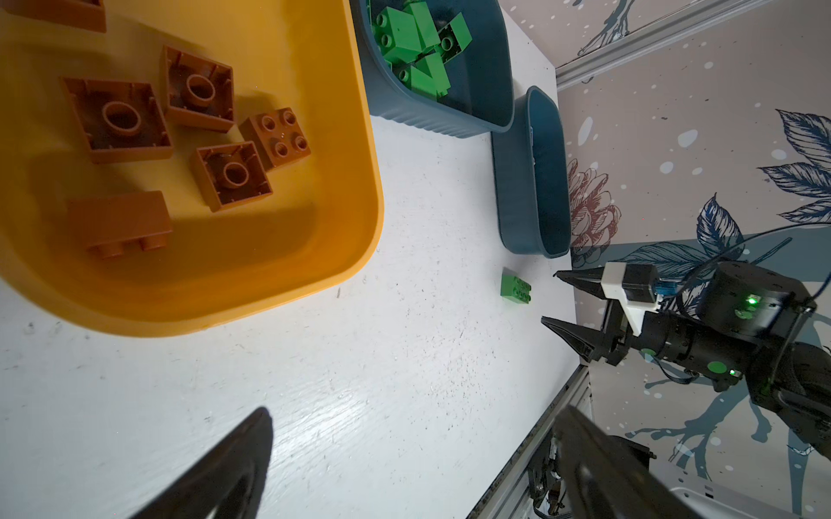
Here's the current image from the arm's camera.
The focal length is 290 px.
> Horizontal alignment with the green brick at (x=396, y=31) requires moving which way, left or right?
Left.
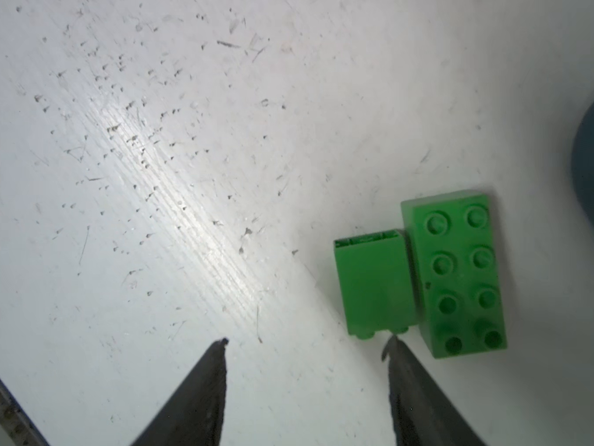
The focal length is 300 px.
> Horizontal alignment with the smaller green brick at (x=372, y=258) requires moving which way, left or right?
Right.
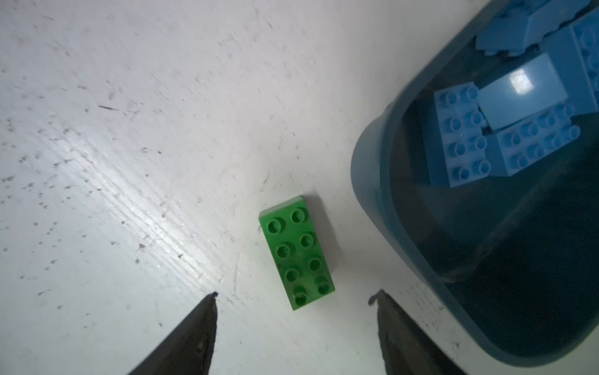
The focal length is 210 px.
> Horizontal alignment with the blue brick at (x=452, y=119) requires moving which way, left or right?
Right.
